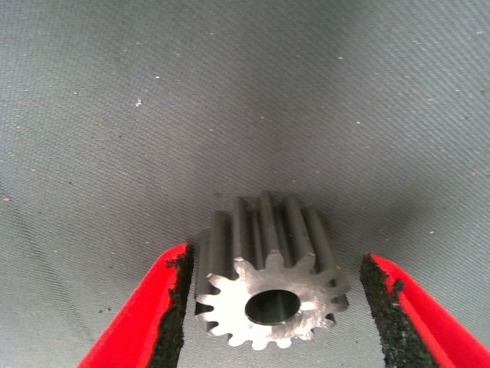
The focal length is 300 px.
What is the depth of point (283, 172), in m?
0.08
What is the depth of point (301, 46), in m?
0.07
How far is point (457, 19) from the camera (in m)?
0.07
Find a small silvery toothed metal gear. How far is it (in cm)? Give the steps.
Pixel: (271, 284)
Edges: (197, 267), (343, 274)
Apparent size = sqrt((343 - 197)^2 + (274 - 267)^2) = 146 px
Actual size: about 3.9 cm
Depth = focal length * actual size / apparent size = 300 * 3.9 / 146 = 8.0 cm
